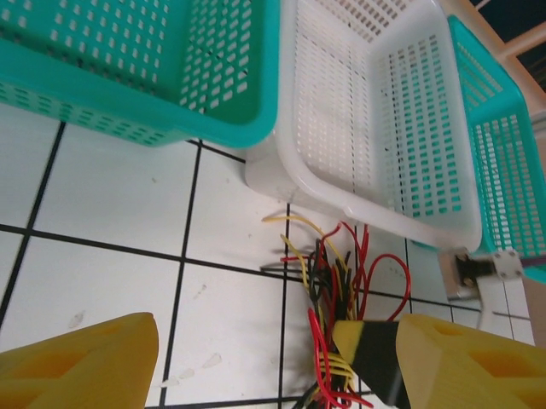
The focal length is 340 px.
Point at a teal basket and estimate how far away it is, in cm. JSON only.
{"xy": [507, 162], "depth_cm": 57.2}
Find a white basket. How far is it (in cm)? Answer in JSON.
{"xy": [368, 144], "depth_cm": 43.6}
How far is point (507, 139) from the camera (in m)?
0.583
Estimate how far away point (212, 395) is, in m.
0.244
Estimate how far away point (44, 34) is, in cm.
23.2
